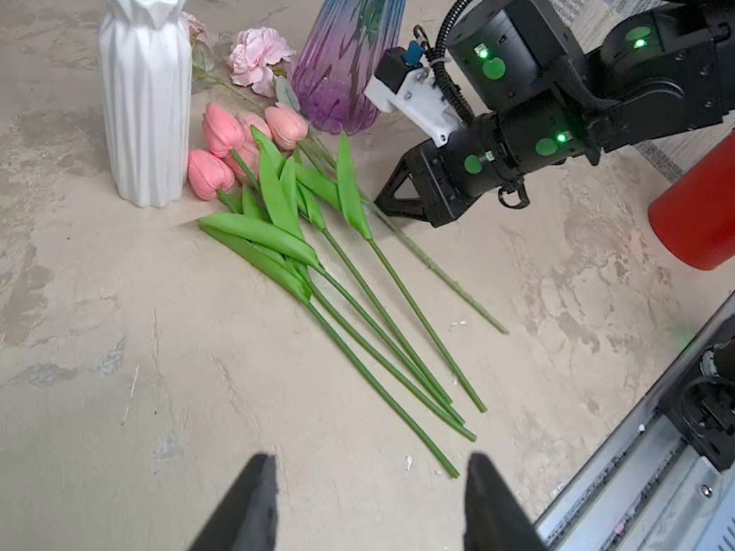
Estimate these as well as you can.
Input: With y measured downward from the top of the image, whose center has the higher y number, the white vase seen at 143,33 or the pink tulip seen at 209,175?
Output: The pink tulip
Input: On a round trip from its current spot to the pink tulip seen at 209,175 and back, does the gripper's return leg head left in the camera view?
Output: No
